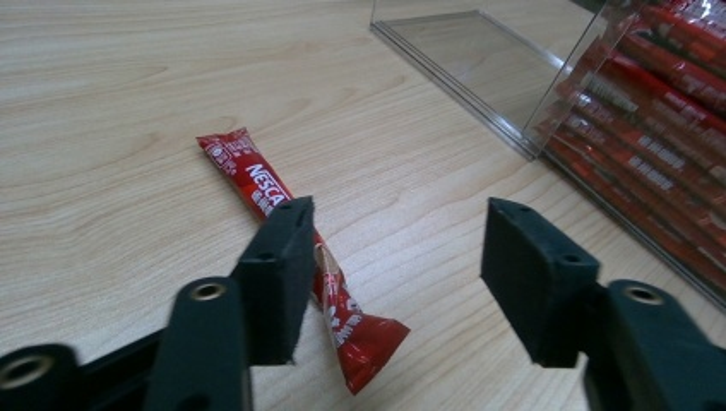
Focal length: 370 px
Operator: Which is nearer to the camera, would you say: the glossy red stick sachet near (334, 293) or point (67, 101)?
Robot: the glossy red stick sachet near (334, 293)
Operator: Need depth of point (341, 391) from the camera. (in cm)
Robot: 13.1 centimetres
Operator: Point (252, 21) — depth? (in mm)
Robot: 291 millimetres
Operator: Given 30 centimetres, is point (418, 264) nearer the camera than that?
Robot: yep
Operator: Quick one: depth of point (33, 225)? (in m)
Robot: 0.148 metres
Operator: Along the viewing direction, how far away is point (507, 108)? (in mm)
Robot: 274 millimetres
